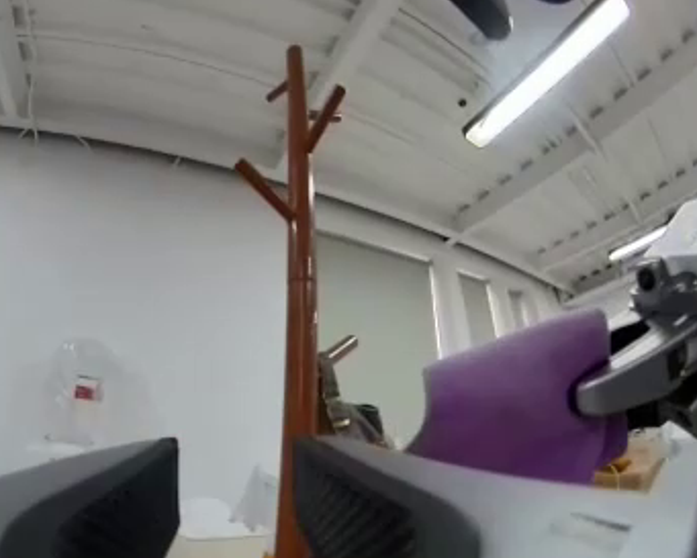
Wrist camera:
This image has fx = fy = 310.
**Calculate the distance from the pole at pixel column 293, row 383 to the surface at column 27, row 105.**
approximately 241 cm

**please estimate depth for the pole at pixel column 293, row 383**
approximately 28 cm

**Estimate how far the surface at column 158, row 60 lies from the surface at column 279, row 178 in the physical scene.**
approximately 109 cm

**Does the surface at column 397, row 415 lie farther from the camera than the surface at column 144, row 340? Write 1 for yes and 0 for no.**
1

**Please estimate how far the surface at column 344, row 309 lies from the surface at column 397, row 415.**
approximately 85 cm

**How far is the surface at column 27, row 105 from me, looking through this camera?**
approximately 111 cm

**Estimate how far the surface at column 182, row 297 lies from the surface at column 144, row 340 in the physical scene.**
approximately 33 cm

